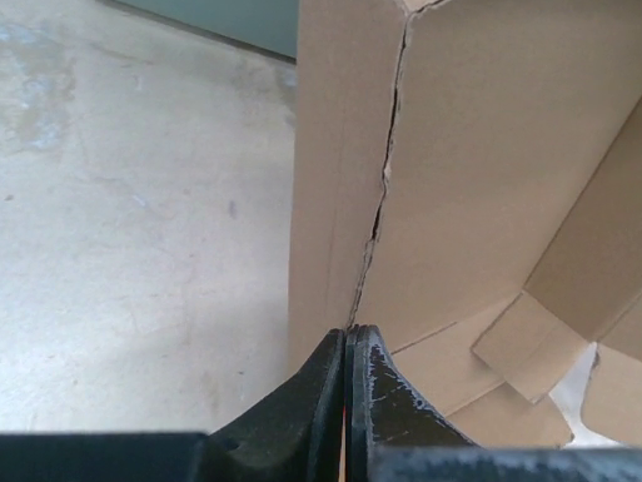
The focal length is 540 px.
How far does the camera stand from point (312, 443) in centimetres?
7.3

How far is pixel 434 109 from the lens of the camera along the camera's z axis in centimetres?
17.4

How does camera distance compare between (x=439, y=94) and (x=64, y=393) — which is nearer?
(x=439, y=94)

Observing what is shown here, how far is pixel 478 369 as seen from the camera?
0.34 metres

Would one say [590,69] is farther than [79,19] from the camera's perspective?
No

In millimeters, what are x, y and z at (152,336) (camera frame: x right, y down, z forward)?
(-91, 52, 305)

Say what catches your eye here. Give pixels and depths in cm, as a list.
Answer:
- cardboard [496, 178]: 22.6 cm

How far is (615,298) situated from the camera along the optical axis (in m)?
0.30

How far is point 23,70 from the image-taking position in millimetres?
311

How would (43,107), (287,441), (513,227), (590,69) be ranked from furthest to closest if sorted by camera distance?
(43,107) → (513,227) → (590,69) → (287,441)

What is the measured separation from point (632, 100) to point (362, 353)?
0.650 feet

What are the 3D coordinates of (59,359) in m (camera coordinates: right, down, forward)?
(-0.130, 0.060, 0.284)

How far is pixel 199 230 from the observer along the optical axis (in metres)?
0.33

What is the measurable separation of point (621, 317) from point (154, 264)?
277 mm

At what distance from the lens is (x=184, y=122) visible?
342 millimetres

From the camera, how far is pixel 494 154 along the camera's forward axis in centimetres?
21.2

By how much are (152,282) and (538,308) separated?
24.2 cm

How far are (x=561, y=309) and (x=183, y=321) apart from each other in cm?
23.4
